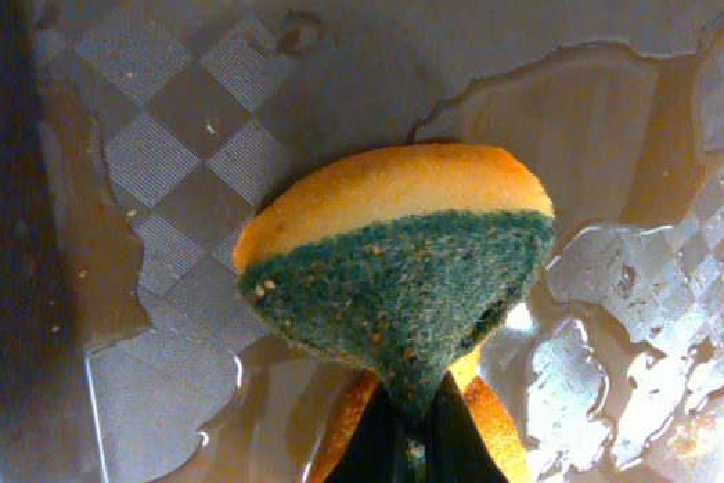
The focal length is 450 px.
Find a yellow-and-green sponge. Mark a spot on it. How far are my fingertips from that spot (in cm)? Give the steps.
Where the fingertips would meet: pixel (416, 394), depth ≈ 9.5 cm
Yellow-and-green sponge: pixel (407, 262), depth ≈ 7.5 cm
Forward = object depth - fingertip depth = 7.5 - 9.5 = -2.0 cm
Right of the fingertips ≈ -0.1 cm
Down from the fingertips ≈ -2.9 cm
Straight-line distance = sqrt(forward^2 + right^2 + down^2) = sqrt((-2.0)^2 + (-0.1)^2 + (-2.9)^2) = 3.5 cm
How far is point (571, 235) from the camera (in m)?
0.124
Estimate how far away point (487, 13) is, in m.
0.095
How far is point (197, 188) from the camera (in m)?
0.085
